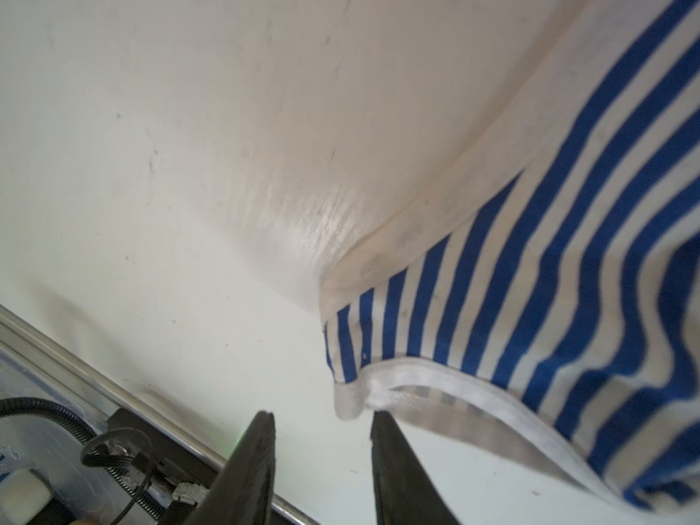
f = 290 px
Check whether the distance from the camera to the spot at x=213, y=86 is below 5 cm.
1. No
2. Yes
1.
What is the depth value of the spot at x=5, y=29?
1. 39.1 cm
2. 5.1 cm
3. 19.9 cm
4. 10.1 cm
4.
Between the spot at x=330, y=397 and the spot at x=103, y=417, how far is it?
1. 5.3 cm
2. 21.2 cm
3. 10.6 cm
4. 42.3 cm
2.
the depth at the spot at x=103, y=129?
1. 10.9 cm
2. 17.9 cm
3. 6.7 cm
1.
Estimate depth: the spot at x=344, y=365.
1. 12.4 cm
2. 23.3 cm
1.
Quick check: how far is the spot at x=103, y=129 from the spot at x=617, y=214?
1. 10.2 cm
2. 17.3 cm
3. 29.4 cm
2.
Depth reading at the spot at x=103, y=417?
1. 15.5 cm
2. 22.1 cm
2.
